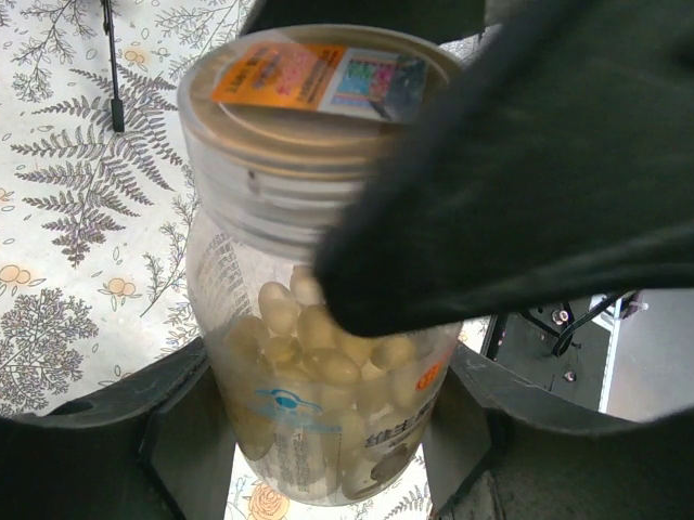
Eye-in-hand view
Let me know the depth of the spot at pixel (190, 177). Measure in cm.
about 33.8 cm
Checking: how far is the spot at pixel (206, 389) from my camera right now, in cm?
about 9.7 cm
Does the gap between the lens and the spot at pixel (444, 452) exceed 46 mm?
yes
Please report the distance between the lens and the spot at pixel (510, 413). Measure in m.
about 0.070 m
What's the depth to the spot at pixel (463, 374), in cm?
about 9.3 cm
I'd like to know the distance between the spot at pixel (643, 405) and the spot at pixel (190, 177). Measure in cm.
about 46.4 cm
